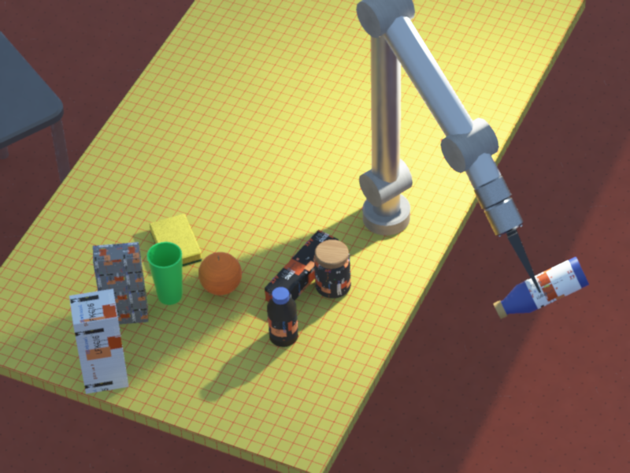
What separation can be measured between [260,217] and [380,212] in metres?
0.240

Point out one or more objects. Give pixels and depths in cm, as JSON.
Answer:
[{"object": "bottle", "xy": [549, 288], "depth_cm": 381.9}, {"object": "sponge", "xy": [177, 236], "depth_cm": 418.1}]

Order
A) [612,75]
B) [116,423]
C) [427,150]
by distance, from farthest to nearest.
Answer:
[612,75]
[116,423]
[427,150]

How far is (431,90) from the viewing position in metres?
3.806

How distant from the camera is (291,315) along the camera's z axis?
396.4cm

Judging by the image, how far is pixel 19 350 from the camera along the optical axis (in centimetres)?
403.7

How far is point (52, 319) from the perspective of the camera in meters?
4.085

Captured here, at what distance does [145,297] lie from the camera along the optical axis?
4032 millimetres

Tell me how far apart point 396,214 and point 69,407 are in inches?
45.52

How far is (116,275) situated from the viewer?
397.0cm

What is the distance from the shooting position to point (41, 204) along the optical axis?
5424 millimetres

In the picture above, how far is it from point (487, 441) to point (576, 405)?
22.4 cm

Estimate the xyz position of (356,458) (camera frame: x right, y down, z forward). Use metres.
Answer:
(0.091, 0.490, 4.859)

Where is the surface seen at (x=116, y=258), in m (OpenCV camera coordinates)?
(-0.355, 0.039, 3.941)

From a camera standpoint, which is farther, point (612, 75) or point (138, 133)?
point (612, 75)

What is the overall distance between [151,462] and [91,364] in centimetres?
100.7

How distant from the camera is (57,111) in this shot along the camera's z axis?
4.984m
